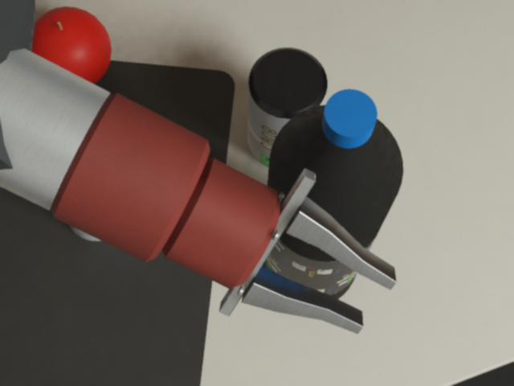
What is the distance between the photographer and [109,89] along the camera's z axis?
2.696 feet

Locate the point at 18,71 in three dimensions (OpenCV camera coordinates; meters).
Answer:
(-0.101, -0.051, 0.355)

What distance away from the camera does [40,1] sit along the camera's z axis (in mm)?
856

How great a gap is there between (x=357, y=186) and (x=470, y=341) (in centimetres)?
29.8

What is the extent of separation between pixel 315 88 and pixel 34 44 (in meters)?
0.267

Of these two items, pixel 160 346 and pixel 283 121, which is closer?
pixel 283 121

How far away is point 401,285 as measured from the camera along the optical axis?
0.760 metres

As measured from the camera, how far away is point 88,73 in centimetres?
77.5

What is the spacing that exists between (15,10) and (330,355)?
0.464 m

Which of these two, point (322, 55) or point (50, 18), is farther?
point (322, 55)

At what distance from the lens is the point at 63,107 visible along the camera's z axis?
354mm

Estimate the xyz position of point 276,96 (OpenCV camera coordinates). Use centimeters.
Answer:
(1.6, -7.9, 68.7)

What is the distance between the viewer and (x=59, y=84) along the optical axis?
1.182 feet

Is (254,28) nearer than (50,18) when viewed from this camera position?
No

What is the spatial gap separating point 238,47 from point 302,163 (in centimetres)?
35.4

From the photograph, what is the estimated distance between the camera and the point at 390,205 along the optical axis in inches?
21.27

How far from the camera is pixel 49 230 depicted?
0.771m
